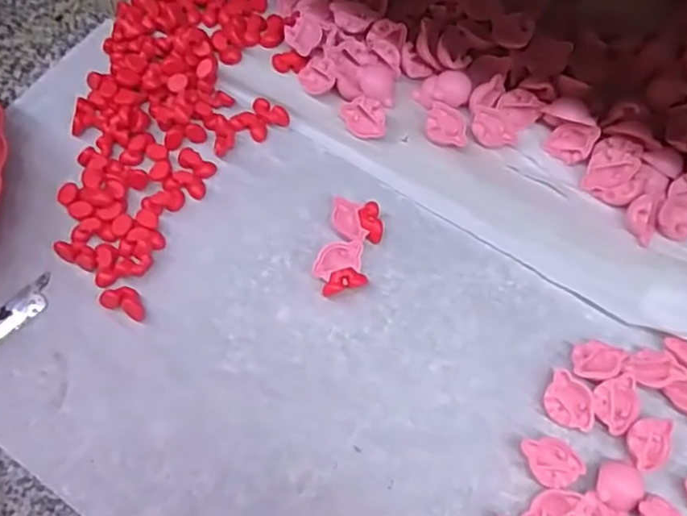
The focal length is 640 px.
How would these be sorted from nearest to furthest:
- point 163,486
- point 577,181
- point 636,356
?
point 163,486
point 636,356
point 577,181

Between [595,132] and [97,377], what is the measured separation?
1.234 feet

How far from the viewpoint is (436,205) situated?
47.4 centimetres

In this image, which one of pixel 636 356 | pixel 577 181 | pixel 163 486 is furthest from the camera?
pixel 577 181

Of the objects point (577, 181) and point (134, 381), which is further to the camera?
point (577, 181)

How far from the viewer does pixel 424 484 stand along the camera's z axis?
39.2cm

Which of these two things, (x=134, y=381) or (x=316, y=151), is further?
(x=316, y=151)

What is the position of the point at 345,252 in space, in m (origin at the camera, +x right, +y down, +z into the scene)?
(0.001, -0.004, 0.443)

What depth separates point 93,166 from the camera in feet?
1.533

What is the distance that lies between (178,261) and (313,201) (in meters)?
0.107

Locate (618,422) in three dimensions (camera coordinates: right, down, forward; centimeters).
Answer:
(16.9, 10.2, 40.7)

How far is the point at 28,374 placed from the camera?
1.335ft

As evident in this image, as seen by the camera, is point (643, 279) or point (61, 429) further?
point (643, 279)

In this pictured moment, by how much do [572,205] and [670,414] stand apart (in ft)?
0.491

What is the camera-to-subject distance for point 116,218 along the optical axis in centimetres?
44.8

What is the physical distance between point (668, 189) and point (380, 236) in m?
0.204

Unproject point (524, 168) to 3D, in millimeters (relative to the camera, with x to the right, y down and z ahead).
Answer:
(132, -65, 477)

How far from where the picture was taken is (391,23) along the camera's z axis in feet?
1.603

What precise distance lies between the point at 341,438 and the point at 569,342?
0.551ft

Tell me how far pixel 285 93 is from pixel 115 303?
0.681ft

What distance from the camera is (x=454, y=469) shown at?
0.399 m

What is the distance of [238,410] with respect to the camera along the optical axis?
402mm

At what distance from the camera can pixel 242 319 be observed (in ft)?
1.420
